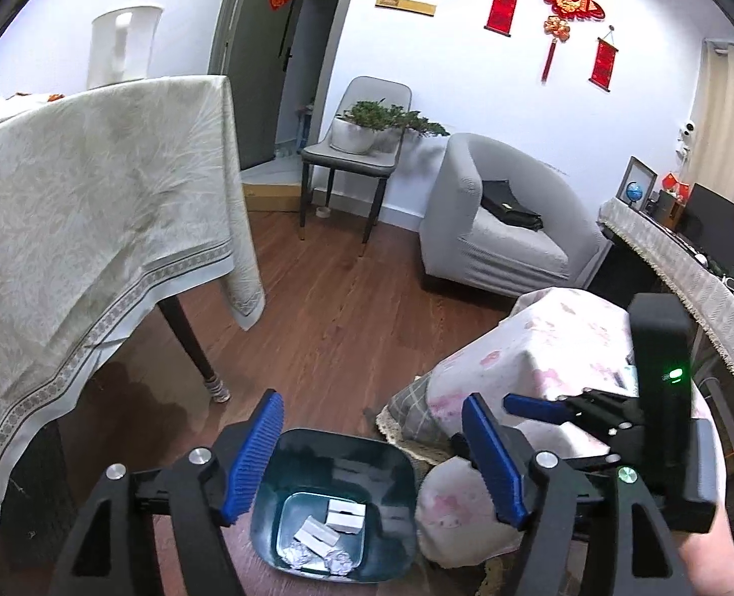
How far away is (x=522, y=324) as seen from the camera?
0.361 metres

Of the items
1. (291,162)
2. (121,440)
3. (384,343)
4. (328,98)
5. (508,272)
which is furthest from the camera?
(291,162)

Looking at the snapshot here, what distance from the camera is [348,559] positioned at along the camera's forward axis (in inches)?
17.51

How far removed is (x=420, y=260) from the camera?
1.518m

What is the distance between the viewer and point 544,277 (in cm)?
112.7

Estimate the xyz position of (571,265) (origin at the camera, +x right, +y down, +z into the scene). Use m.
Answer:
(0.854, -0.147, 1.093)

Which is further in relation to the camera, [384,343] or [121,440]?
[384,343]

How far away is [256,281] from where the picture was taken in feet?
1.692

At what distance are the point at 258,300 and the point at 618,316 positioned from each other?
67.3 centimetres

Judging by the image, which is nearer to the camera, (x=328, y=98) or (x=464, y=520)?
(x=464, y=520)

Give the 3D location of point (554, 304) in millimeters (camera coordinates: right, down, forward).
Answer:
(276, 6, 396)

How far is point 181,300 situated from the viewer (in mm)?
962

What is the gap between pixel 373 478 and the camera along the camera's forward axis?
20.18 inches

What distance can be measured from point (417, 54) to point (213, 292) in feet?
4.925

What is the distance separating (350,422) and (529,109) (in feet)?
5.485

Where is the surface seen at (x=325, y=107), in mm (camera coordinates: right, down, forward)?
(-232, -1068, 1486)

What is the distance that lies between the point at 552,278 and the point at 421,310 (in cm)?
58.0

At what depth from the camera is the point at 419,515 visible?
0.316 m

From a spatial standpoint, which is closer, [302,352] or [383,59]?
[302,352]

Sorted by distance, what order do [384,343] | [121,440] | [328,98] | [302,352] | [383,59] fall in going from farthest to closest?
1. [328,98]
2. [383,59]
3. [384,343]
4. [302,352]
5. [121,440]

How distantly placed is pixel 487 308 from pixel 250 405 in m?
1.041

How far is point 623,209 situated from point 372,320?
1505mm

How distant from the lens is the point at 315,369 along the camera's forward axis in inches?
34.24
